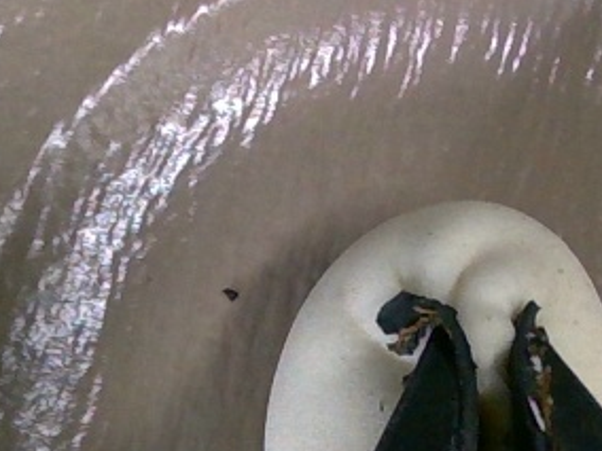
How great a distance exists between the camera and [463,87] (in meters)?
0.15

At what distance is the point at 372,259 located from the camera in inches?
4.42

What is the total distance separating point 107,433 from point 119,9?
7.0 centimetres

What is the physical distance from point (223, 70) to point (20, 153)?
3.6cm

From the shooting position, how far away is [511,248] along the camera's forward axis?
0.342 feet

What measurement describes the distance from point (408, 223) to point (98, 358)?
58 millimetres

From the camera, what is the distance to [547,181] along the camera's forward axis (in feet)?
0.47

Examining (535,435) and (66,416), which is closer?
(535,435)

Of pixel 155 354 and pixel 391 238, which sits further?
pixel 155 354

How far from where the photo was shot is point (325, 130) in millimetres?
151

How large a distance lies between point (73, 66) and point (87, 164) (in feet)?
0.05

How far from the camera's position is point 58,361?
140 mm

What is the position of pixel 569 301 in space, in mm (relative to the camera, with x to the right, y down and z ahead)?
(33, 9, 102)

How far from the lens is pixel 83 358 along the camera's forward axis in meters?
0.14

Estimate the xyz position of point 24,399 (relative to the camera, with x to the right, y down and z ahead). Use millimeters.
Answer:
(-42, 27, 137)

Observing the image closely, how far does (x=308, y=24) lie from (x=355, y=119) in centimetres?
1.9

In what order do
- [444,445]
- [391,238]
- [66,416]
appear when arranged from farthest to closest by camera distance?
[66,416] → [391,238] → [444,445]

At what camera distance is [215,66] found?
0.495 feet

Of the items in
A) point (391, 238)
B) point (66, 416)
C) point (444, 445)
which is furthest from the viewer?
point (66, 416)

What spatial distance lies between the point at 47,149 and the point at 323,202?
1.83 inches

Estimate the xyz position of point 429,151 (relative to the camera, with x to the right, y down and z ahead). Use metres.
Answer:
(0.023, -0.013, 0.149)

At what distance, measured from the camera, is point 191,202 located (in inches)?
5.85

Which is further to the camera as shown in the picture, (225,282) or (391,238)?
(225,282)
